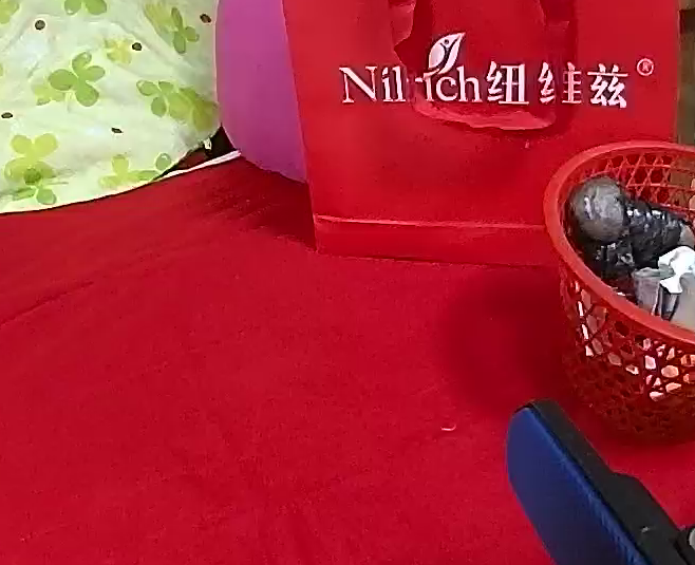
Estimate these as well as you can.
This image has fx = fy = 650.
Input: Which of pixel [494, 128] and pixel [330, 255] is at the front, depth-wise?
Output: Pixel [494, 128].
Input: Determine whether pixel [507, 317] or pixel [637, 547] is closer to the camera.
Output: Pixel [637, 547].
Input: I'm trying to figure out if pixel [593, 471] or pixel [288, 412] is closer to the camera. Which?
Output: Pixel [593, 471].
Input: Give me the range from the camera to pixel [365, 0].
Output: Approximately 52.2 cm.
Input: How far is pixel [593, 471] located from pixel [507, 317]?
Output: Approximately 48.0 cm.
